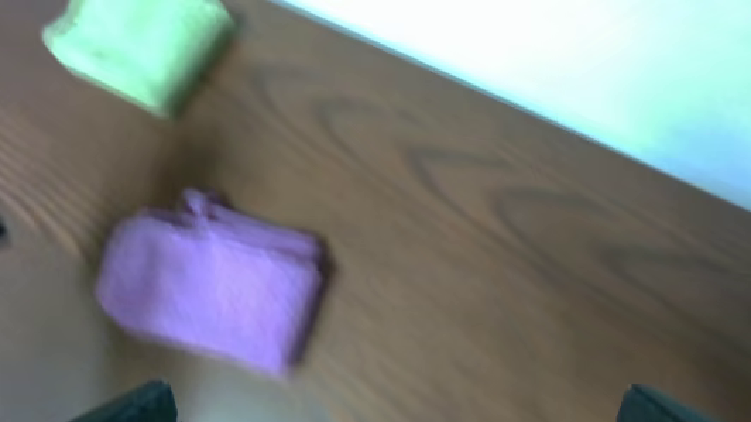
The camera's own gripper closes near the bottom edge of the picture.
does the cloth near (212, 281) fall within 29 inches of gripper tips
yes
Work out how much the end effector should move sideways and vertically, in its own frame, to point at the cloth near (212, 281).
left by 5.7 inches, down by 4.1 inches
